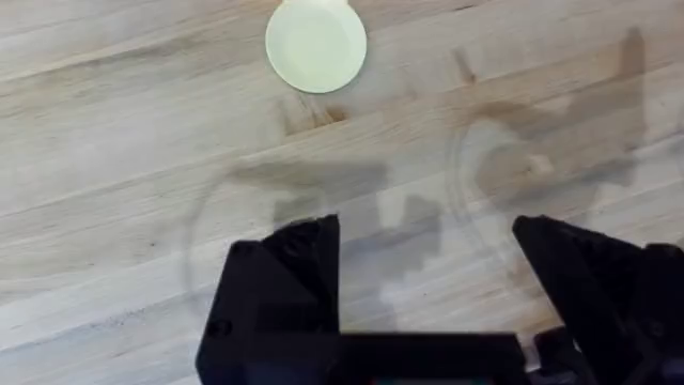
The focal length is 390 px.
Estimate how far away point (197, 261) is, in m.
0.439
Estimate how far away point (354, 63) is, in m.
0.448
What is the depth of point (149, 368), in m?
0.434
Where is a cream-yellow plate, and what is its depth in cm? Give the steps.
Pixel: (314, 31)
Endpoints: (266, 46), (366, 46)
Apparent size = 366 − 266 = 100 px
Physical size ≈ 11.3 cm
Distance from the camera = focal length × physical size ÷ apparent size = 390 × 11.3 ÷ 100 = 44.1 cm
